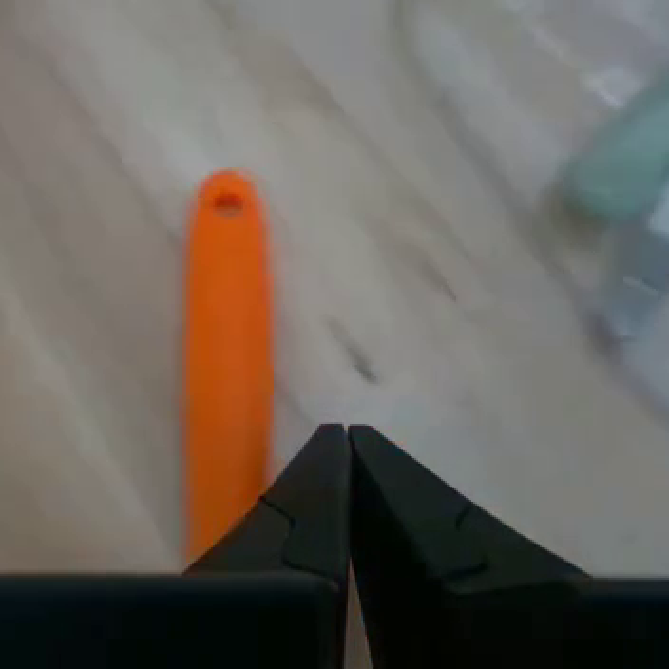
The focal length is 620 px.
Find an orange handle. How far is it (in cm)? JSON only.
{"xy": [227, 343], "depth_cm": 11.6}
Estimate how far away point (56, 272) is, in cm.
12.6
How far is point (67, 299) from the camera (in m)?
0.124
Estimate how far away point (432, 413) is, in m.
0.122
